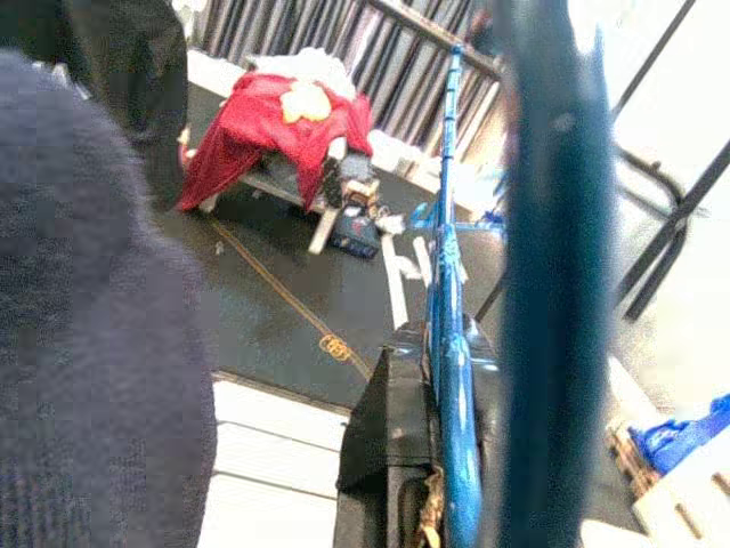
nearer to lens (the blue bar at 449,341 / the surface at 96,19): blue bar at 449,341
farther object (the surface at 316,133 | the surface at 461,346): surface at 316,133
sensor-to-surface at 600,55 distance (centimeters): 4.9
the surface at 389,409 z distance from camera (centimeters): 6.7
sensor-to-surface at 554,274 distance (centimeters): 5.0
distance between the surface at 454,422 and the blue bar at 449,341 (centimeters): 1.6
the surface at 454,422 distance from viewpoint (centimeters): 6.2
